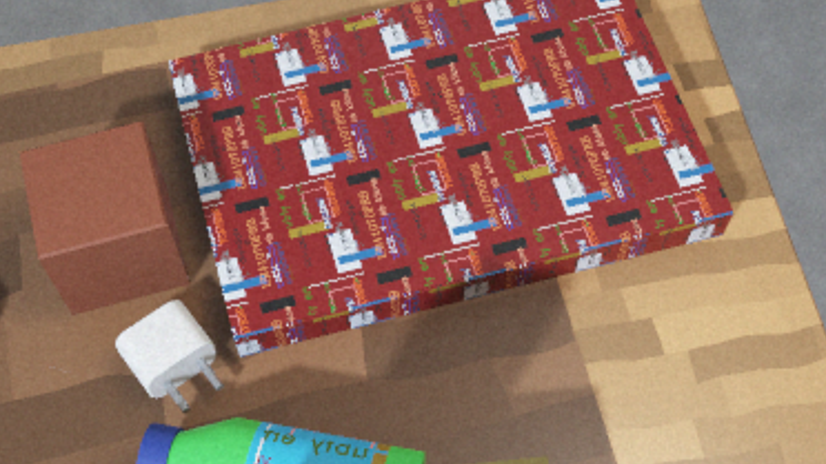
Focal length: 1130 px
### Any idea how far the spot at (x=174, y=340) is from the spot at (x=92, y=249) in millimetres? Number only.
57

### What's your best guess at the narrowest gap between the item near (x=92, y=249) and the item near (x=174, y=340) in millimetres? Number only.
17

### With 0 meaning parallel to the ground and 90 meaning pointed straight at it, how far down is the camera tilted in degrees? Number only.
60

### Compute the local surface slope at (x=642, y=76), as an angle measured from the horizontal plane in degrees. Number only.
0

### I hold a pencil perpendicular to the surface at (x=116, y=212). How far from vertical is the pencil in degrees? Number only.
0

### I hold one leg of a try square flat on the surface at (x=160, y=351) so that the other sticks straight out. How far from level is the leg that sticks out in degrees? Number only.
89

